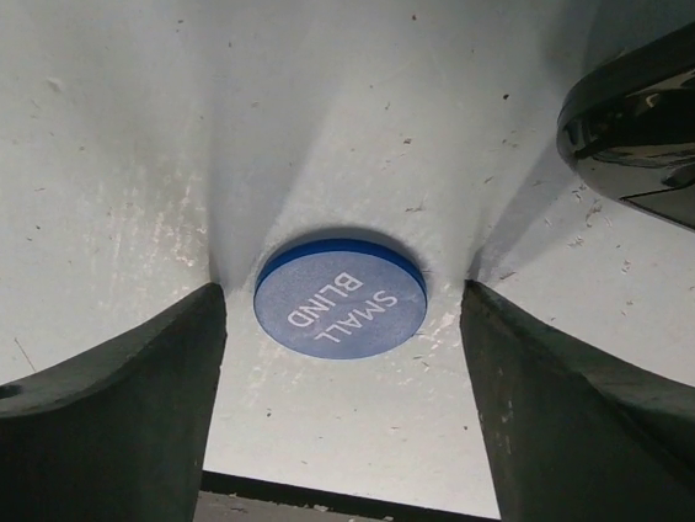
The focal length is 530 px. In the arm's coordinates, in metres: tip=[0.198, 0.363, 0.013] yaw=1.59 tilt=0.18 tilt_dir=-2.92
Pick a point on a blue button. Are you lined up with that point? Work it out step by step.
Blue button: pixel (341, 291)
Where the gripper would land: (342, 289)
Error right in the image ≈ 0.000 m
Error up in the image ≈ 0.004 m
Image right, in the arm's axes = (cos(yaw), sin(yaw)) = (cos(1.59), sin(1.59)) = (-0.019, 1.000)
Image up, in the arm's axes = (-sin(yaw), cos(yaw)) = (-1.000, -0.019)
Move = error right × image right + error up × image up = 0.000 × (-0.019, 1.000) + 0.004 × (-1.000, -0.019) = (-0.004, 0.000) m
Goal = tip + move = (0.198, 0.363) + (-0.004, 0.000) = (0.194, 0.363) m
Distance to move = √((-0.004)² + 0.000²) = 0.004 m
Lined up (within 0.02 m)? 0.004 < 0.02, so yes
